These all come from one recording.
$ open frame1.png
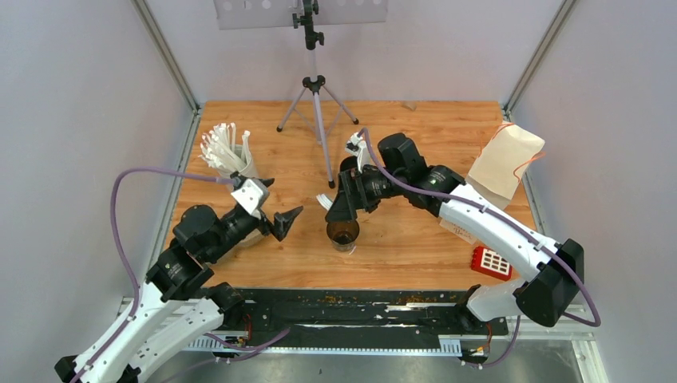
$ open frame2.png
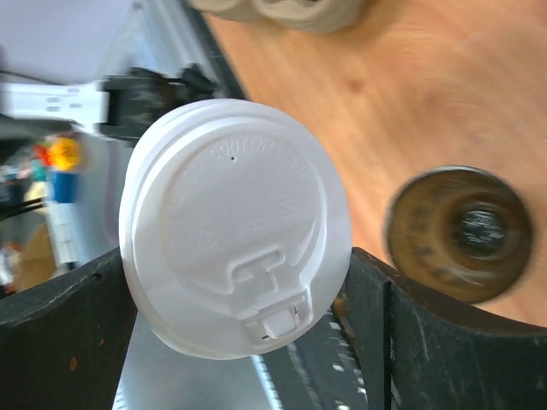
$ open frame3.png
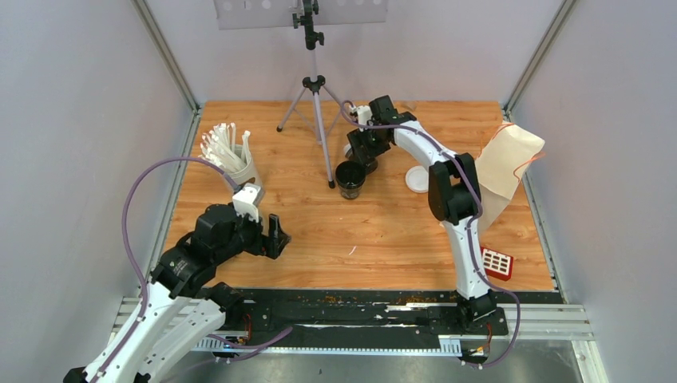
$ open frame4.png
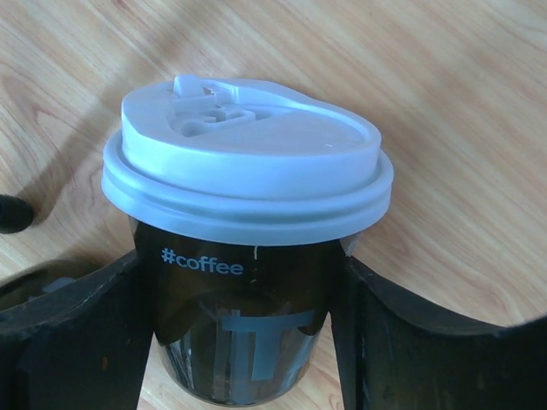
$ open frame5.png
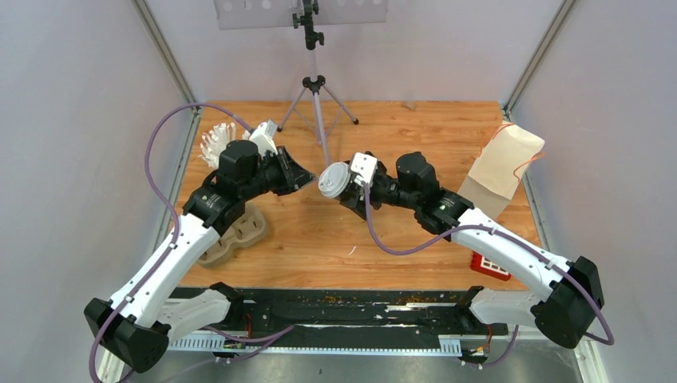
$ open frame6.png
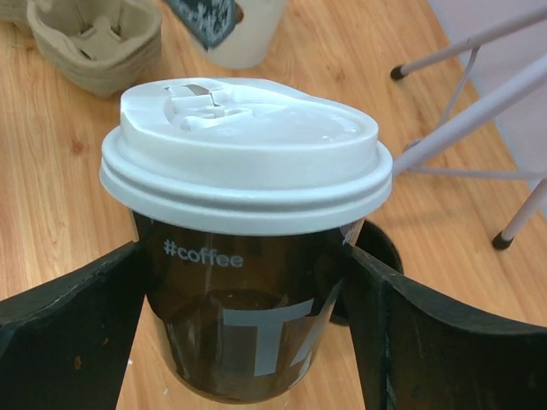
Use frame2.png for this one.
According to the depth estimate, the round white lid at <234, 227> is 12.3cm from the camera.
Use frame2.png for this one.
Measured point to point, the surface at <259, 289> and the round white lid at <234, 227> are 2.3cm apart.
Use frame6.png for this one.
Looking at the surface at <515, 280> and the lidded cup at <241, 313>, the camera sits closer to the lidded cup at <241, 313>.
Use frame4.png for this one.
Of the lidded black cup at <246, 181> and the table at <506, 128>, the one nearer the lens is the lidded black cup.
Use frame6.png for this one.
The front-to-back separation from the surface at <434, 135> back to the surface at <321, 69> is 20.1cm.
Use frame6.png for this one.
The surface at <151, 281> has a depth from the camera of 12.3cm.
